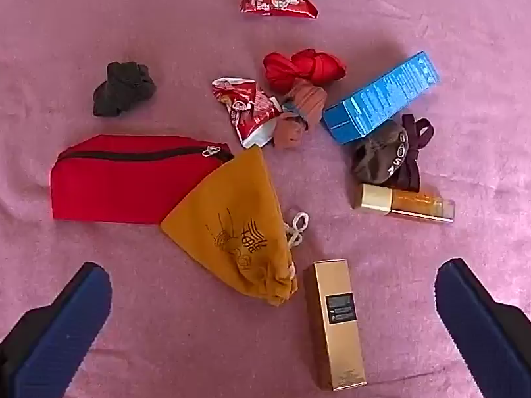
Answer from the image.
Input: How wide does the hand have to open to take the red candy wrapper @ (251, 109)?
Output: 0.05 meters
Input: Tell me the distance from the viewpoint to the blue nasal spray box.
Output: 0.44 meters
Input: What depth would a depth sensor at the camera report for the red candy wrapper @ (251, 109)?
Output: 0.46 meters
